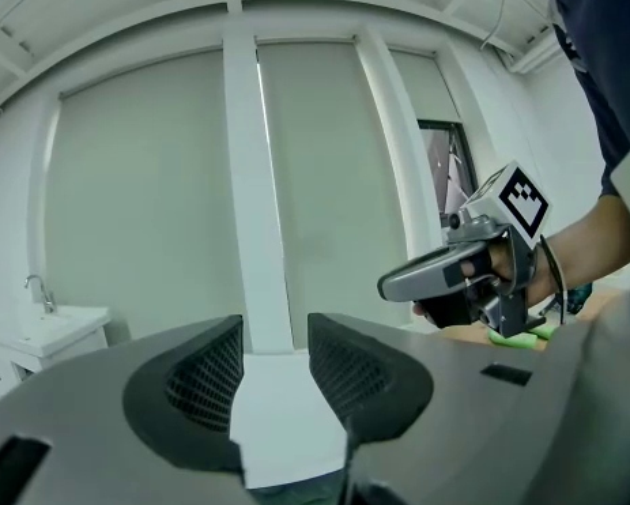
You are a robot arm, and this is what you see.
Given the spot at (282, 124) and the spot at (441, 278), return the one closer to the camera. The spot at (441, 278) is nearer.
Depth reading at the spot at (366, 149)? Approximately 117.9 cm.
Which lies at a shorter distance from the camera: the spot at (124, 174) or the spot at (328, 91)? Looks like the spot at (124, 174).
Depth estimate for the spot at (325, 59), please. 107.9 cm.
For this image, determine the depth of the spot at (380, 263). About 124.5 cm from the camera.
